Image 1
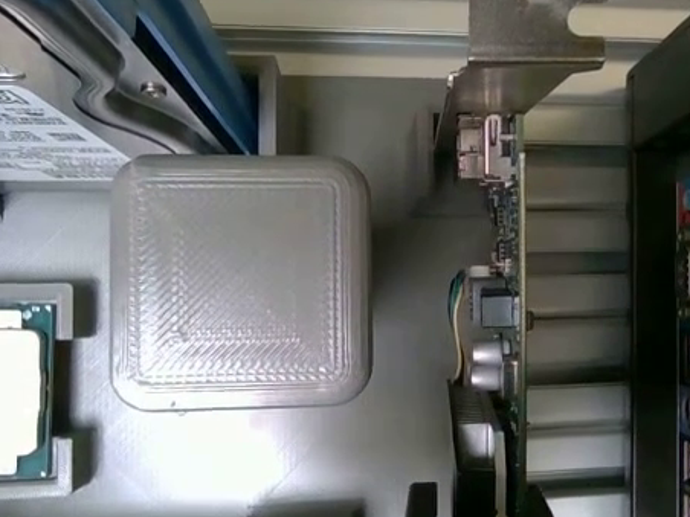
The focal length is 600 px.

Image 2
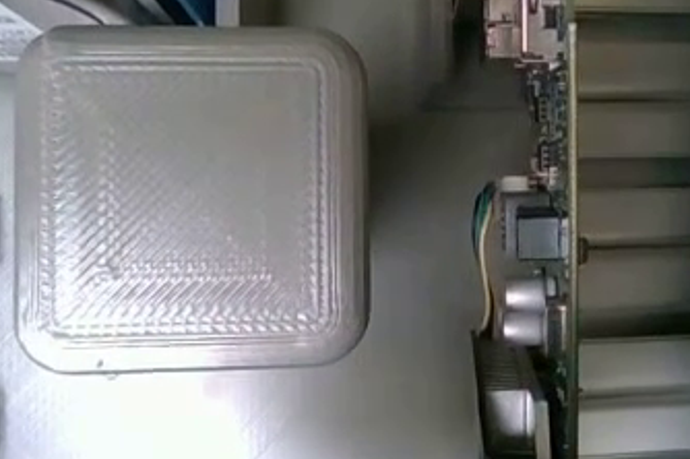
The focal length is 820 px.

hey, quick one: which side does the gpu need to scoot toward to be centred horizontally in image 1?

Left

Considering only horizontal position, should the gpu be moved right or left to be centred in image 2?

Left

